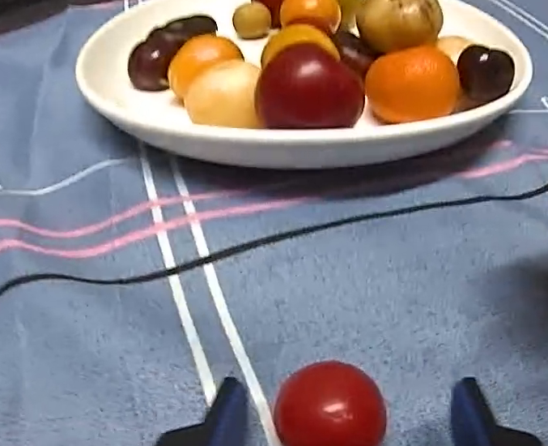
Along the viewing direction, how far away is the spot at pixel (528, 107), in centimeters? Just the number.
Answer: 26.1
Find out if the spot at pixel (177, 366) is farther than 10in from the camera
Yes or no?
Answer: no
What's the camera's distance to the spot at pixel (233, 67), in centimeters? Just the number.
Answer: 20.7
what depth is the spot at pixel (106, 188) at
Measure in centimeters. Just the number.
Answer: 21.5
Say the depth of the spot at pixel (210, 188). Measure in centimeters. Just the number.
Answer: 21.2
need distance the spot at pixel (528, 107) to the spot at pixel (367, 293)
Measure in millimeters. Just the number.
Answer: 175
